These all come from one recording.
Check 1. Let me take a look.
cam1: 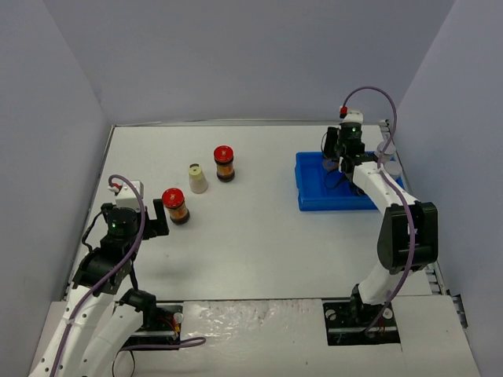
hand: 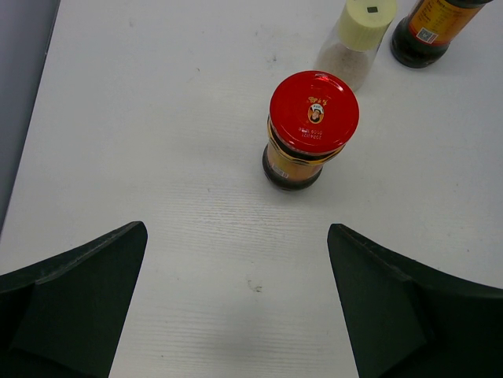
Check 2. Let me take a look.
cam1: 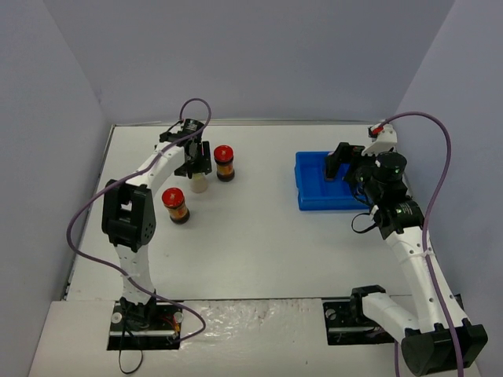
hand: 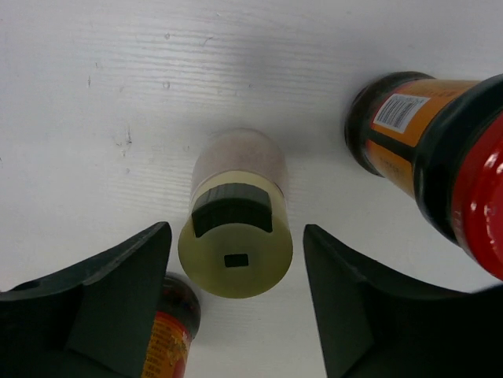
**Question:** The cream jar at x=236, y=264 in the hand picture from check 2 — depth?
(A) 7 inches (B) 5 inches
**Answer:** B

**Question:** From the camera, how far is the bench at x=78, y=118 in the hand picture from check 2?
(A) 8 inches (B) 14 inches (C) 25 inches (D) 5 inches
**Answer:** A

